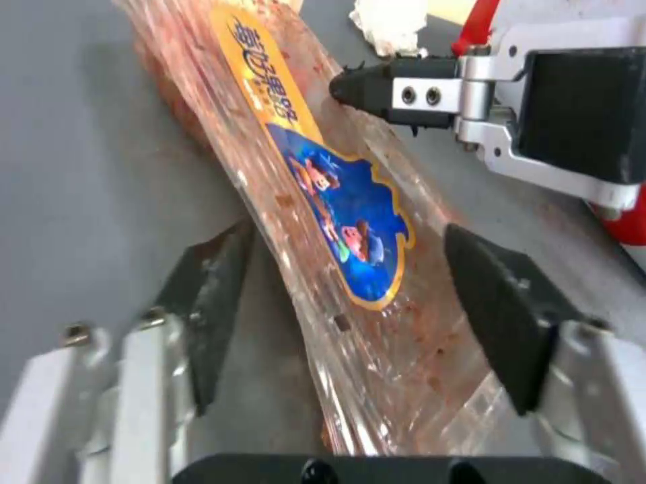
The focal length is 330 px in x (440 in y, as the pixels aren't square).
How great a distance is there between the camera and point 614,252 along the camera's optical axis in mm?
242

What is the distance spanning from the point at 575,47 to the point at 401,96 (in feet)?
0.201

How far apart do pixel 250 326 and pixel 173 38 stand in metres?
0.095

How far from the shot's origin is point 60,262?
10.7 cm

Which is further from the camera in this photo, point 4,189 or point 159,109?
point 159,109

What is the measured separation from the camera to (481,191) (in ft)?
0.726

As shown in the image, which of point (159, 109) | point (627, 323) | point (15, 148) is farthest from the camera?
point (627, 323)

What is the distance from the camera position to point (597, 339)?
7.1cm

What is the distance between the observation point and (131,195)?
0.421ft

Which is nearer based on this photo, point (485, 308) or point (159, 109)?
point (485, 308)

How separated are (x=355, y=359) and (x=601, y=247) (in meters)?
0.236

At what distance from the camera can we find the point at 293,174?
0.130 metres

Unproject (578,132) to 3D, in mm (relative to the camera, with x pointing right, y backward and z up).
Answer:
(79, -101, 25)

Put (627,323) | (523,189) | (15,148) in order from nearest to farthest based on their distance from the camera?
(15,148), (627,323), (523,189)

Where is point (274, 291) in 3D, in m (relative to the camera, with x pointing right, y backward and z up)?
(-0.019, -0.129, -0.015)

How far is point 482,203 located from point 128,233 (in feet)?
0.656

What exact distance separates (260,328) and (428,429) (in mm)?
65

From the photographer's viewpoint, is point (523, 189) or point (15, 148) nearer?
point (15, 148)

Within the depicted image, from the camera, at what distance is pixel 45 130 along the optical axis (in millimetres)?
130

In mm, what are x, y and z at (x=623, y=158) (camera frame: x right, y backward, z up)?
(85, -93, 18)

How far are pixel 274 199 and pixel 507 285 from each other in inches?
3.08

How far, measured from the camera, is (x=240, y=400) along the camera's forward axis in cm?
10.4

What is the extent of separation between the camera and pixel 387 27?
270mm
